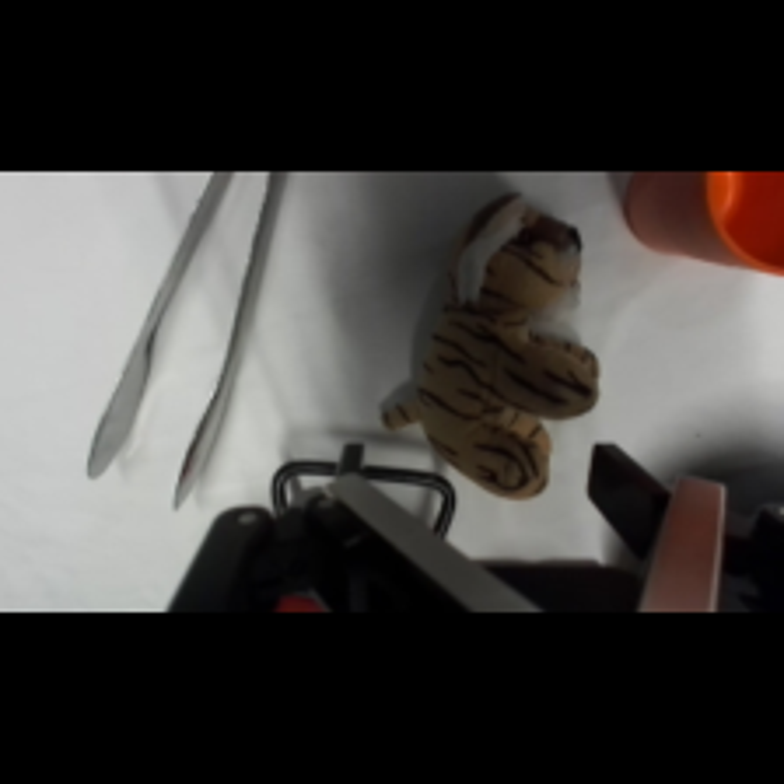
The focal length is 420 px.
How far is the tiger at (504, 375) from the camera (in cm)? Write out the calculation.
Real size ≈ 12.2 cm
Endpoints: (461, 471), (570, 229)
Apparent size = √((570 - 461)² + (471 - 229)²) = 265 px
Distance from the camera = focal length · real size / apparent size = 420 · 12.2 / 265 = 19.3 cm
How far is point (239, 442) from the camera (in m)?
0.27
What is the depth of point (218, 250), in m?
0.24
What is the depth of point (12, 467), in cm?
27.9
